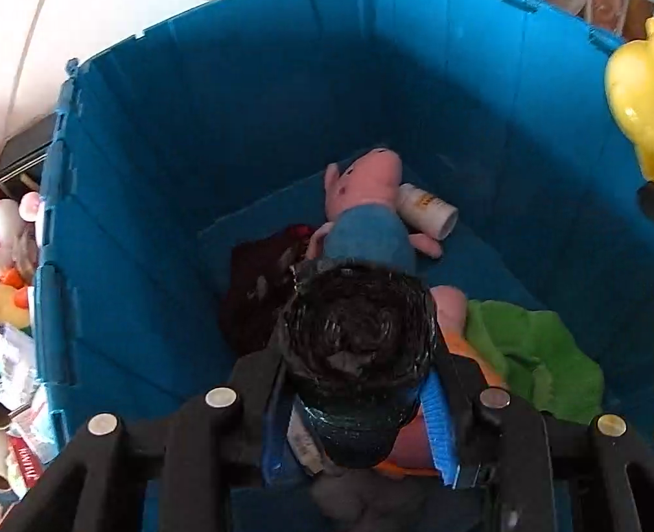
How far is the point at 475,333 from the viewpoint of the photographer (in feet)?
1.145

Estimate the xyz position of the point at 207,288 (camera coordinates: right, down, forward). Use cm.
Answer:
(-13.3, 2.7, 43.1)

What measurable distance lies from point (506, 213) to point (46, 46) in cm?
73.5

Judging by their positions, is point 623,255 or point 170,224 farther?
point 170,224

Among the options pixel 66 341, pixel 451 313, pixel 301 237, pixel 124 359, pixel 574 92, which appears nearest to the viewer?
pixel 66 341

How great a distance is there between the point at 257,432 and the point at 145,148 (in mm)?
430

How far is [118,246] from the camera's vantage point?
24.2 cm

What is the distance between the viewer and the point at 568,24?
22.3 centimetres

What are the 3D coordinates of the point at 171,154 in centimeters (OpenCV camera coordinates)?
(-19.4, -13.2, 45.4)

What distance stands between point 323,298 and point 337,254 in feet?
1.011

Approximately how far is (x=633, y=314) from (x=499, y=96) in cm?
24.8

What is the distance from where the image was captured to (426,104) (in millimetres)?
450

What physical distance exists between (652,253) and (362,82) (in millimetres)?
418

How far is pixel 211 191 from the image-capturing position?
20.44 inches

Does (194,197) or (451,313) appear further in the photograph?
(194,197)

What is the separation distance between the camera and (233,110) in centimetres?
45.3

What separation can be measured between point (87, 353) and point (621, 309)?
1.340 feet

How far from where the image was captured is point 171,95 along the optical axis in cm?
40.3

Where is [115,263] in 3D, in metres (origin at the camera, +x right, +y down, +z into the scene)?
(-0.133, 0.001, 0.227)

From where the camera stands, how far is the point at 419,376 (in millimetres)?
92

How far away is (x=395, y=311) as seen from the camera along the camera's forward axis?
3.85 inches

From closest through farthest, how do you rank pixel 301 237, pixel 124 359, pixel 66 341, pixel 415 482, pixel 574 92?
pixel 66 341 → pixel 124 359 → pixel 574 92 → pixel 415 482 → pixel 301 237
